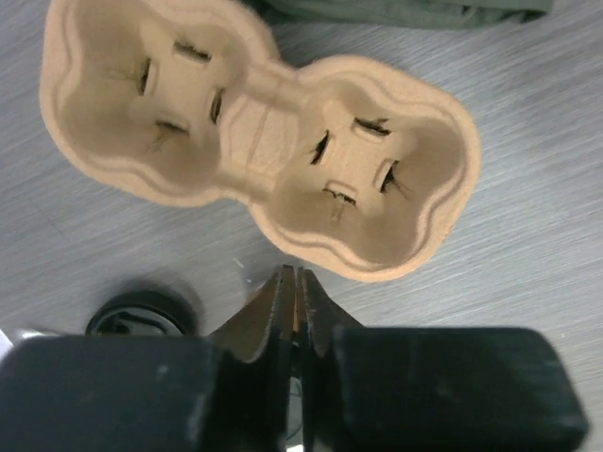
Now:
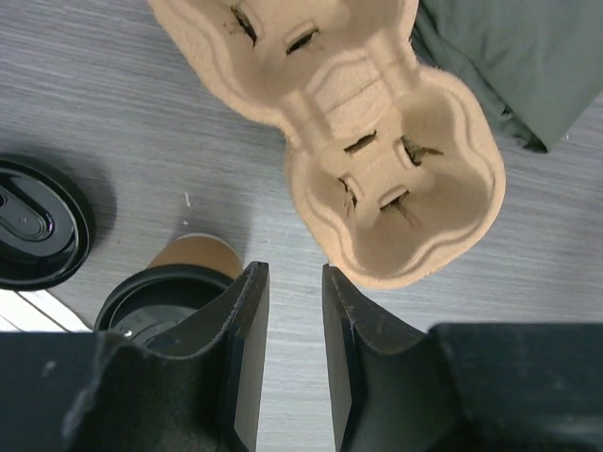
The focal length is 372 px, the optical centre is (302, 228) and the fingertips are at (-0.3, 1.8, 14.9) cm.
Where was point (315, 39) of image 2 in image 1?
[223, 99]
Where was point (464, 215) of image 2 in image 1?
[450, 160]
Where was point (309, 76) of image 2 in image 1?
[219, 146]
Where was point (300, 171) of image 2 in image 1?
[261, 221]
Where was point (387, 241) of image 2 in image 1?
[396, 222]
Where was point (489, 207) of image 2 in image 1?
[464, 142]
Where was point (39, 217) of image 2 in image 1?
[155, 327]
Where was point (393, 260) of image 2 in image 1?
[406, 239]
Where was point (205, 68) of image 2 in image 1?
[147, 192]
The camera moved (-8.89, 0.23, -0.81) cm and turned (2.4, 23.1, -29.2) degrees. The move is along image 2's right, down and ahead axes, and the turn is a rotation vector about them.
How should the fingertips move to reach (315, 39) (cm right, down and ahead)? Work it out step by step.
Same point in image 1: (223, 99)
Lens distortion: small
Corrected for the turn = (223, 99) rotated by (-2.4, -23.1, 29.2) degrees = (138, 34)
Parallax in x = 138 − 315 = -177 px
Pixels from centre = 138 − 302 = -164 px
Depth = (focal length × move right − pixels from centre × move ahead) / parallax = (372 × (-8.89) − (-164) × (-0.81)) / (-177) = (-3307.08 − 132.84) / (-177) = -3439.92 / (-177) = 19.4 cm
Right of the camera = (x − centre x) × depth / focal length = (315 − 302) × 19.4 / 372 = 0.7 cm
Down from the camera = (y − centre y) × depth / focal length = (39 − 228) × 19.4 / 372 = -9.9 cm
From the fingertips = (right, down, depth) − fingertips = (0.7, -9.9, 19.4) − (-0.3, 1.8, 14.9) = (1.0, -11.7, 4.5) cm
Would closing now pinch that exact spot? no
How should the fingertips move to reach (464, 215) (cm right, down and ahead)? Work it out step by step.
Same point in image 1: (450, 160)
Lens distortion: small
Corrected for the turn = (450, 160) rotated by (-2.4, -23.1, 29.2) degrees = (308, 218)
Parallax in x = 308 − 464 = -156 px
Pixels from centre = 308 − 302 = 6 px
Depth = (focal length × move right − pixels from centre × move ahead) / parallax = (372 × (-8.89) − 6 × (-0.81)) / (-156) = (-3307.08 − (-4.86)) / (-156) = -3302.22 / (-156) = 21.2 cm
Right of the camera = (x − centre x) × depth / focal length = (464 − 302) × 21.2 / 372 = 9.2 cm
Down from the camera = (y − centre y) × depth / focal length = (215 − 228) × 21.2 / 372 = -0.7 cm
From the fingertips = (right, down, depth) − fingertips = (9.2, -0.7, 21.2) − (-0.3, 1.8, 14.9) = (9.5, -2.5, 6.3) cm
Would closing now pinch that exact spot? no
